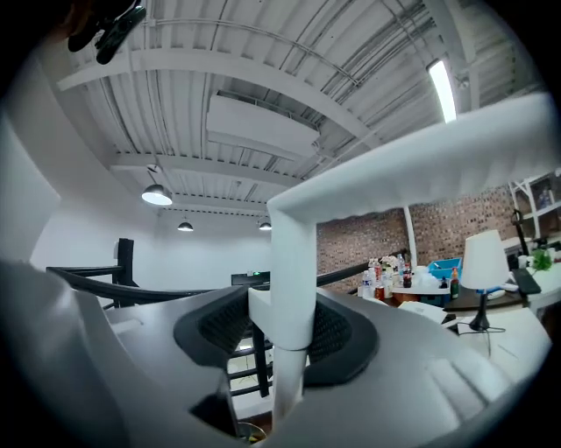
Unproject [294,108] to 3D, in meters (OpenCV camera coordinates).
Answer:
(0.256, -1.584, 1.522)

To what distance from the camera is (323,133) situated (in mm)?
1956

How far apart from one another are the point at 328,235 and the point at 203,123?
4.235 m

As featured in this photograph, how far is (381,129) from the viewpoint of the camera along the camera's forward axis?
5.599 feet

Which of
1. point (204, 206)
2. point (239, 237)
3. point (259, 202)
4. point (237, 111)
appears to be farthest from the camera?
point (239, 237)

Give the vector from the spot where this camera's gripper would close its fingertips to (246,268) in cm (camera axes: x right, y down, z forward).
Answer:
(-139.3, 216.9, 580.7)

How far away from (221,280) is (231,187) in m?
4.054

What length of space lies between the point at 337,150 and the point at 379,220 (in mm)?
1882

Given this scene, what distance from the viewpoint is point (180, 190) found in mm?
3543

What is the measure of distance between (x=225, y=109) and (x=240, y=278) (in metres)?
6.175

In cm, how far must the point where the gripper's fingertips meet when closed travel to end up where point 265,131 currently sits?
193.1

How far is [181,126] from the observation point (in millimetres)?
1563

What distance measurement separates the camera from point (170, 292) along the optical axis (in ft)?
1.670

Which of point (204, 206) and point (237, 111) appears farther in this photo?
point (204, 206)

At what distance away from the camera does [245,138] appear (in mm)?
1693

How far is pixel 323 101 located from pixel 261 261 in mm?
6284

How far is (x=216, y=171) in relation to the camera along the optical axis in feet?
8.029

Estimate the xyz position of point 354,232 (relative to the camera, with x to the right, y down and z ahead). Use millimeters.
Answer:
(2099, 314, 3273)

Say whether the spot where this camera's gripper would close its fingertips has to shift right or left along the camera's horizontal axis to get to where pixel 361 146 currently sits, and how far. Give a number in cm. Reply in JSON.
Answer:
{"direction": "right", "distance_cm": 168.8}

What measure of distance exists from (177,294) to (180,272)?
5.598 meters

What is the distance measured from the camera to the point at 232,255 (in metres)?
5.745

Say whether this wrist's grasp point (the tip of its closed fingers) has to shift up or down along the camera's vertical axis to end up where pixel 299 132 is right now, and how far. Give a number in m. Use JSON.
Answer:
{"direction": "up", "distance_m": 1.265}

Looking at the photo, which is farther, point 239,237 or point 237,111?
point 239,237

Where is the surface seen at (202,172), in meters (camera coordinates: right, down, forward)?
(-1.473, -0.948, 2.338)

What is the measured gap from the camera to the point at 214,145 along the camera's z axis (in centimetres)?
210.3

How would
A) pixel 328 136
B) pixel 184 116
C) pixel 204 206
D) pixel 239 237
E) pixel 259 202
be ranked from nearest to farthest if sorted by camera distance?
pixel 184 116
pixel 328 136
pixel 204 206
pixel 259 202
pixel 239 237

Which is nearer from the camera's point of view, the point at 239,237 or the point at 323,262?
the point at 323,262
